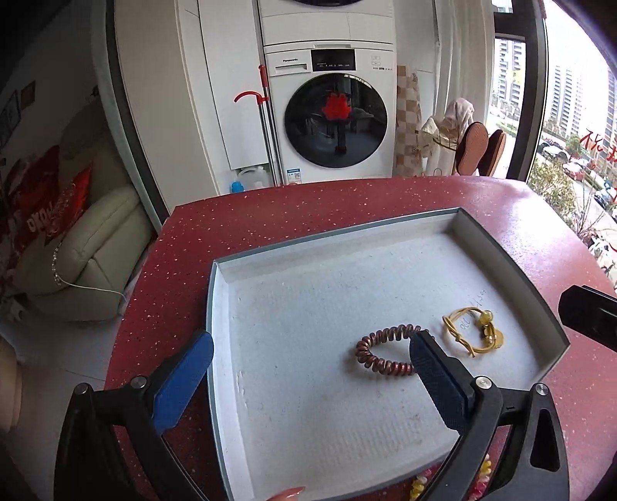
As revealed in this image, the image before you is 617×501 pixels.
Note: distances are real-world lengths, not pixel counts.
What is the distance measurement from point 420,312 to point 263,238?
202 millimetres

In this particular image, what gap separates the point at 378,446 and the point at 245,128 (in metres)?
1.211

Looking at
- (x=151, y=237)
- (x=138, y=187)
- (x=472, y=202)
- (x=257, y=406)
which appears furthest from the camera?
(x=151, y=237)

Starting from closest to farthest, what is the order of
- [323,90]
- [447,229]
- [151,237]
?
[447,229] → [323,90] → [151,237]

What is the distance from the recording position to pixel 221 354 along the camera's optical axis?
0.165m

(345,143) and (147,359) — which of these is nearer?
(147,359)

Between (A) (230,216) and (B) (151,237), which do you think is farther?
(B) (151,237)

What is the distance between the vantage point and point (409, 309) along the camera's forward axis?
0.200 metres

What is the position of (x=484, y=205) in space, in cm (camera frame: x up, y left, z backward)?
(9.6, -28.8, -31.1)

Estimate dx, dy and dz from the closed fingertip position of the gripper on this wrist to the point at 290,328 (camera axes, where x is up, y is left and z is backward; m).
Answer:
(-0.021, 0.018, -0.069)

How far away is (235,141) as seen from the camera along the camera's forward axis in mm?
1016

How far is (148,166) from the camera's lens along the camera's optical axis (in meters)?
0.740

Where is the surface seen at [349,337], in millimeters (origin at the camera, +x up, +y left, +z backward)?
(-60, -32, -189)

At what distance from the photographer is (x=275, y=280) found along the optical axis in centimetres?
23.9

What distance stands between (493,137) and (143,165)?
56.08 inches

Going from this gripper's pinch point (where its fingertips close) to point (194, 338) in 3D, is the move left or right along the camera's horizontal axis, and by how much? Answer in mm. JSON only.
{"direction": "left", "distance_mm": 52}

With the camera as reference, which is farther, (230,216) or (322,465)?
(230,216)

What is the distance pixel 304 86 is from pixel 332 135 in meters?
0.280

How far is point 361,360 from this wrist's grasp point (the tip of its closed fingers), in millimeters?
60

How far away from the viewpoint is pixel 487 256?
0.220 metres

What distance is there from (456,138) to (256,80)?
2.977 ft

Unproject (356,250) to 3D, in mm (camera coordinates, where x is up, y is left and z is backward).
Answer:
(14, -48, -251)

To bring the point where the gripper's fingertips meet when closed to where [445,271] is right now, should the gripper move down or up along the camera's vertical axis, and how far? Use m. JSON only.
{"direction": "up", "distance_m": 0.026}

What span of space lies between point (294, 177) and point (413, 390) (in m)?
1.190

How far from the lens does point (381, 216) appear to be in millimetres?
304

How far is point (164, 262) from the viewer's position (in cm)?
28.3

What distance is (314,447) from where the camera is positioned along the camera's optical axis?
0.130 m
